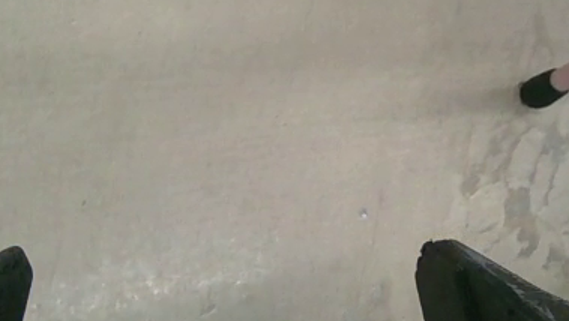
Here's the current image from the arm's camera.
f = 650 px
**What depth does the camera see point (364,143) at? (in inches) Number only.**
13.3

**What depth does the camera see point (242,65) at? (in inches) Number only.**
11.7

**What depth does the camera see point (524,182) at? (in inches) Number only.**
16.1

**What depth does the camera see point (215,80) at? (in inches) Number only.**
11.5

